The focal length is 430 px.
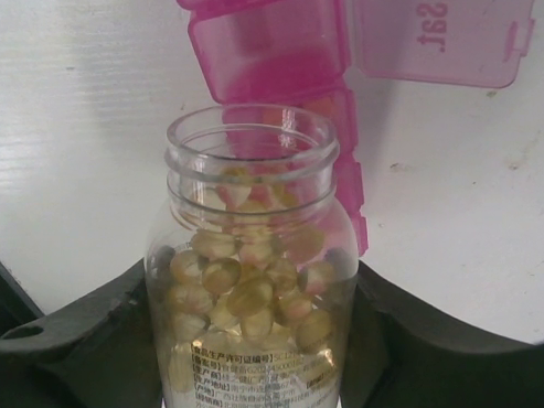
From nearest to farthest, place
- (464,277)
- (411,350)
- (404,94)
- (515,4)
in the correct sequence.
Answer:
(411,350) < (515,4) < (404,94) < (464,277)

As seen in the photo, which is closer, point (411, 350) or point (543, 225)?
point (411, 350)

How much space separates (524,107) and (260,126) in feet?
0.361

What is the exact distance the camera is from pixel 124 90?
14.1cm

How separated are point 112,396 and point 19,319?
0.209m

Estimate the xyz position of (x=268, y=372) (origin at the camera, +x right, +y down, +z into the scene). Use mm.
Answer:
(-1, 35, 90)

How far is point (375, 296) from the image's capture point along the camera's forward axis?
0.313 feet

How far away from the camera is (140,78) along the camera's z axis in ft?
0.454

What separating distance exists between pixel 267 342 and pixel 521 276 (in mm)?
207

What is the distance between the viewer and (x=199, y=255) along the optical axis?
0.082 meters

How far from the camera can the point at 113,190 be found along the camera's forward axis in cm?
17.4

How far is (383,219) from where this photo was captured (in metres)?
0.198

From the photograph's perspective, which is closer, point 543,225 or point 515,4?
point 515,4

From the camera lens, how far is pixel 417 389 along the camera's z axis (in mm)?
65

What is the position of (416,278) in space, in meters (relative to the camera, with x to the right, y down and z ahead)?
(0.078, 0.040, 0.236)

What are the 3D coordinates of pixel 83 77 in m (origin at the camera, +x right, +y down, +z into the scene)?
(-0.062, -0.041, 0.137)

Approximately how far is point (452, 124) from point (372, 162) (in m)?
0.032

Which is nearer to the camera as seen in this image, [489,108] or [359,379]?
[359,379]

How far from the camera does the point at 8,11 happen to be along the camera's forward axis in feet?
0.393

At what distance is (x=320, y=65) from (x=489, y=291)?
194 millimetres

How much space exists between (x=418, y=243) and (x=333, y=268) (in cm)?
13.5

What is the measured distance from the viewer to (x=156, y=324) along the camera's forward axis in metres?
0.101

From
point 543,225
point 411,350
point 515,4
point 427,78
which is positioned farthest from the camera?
point 543,225
